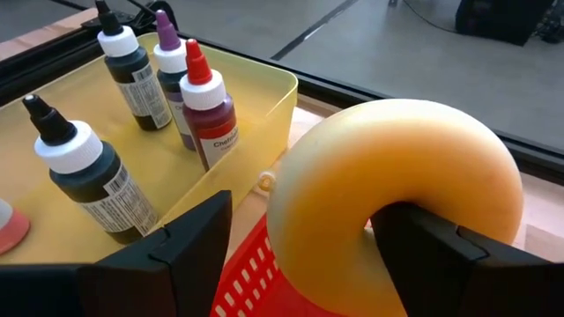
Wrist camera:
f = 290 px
[INFO] gripper tip distance to the glazed donut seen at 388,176: 3.6 centimetres
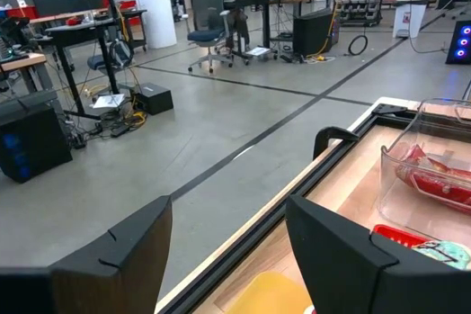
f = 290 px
[INFO] gripper tip distance to the tray seen at 274,294: 20.7 centimetres
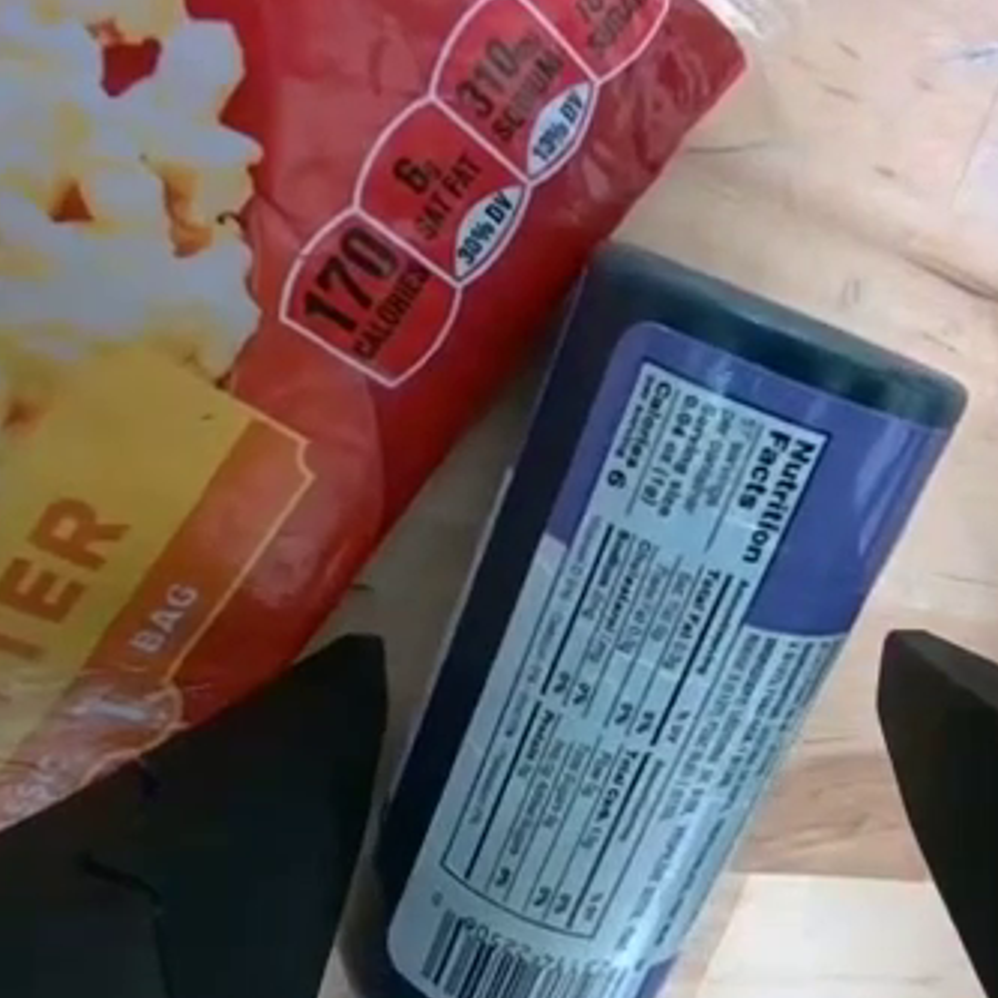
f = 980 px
[INFO] gripper tip distance to the red butter-popcorn bag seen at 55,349: 6.8 centimetres
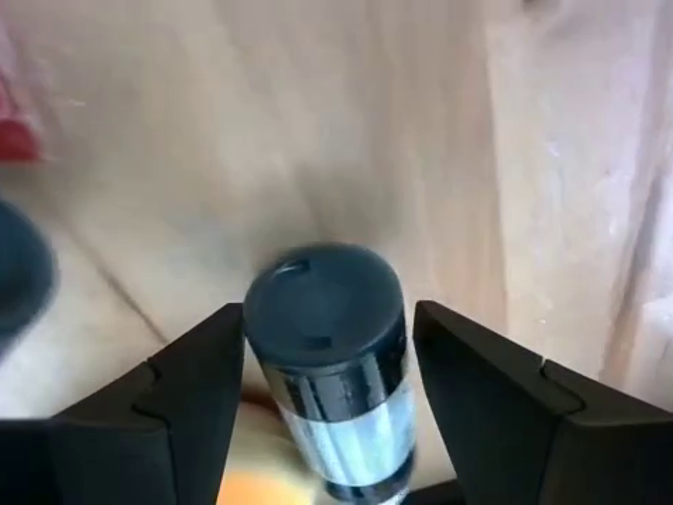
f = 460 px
[INFO] gripper tip distance to the small dark-capped bottle seen at 327,365: 2.2 centimetres
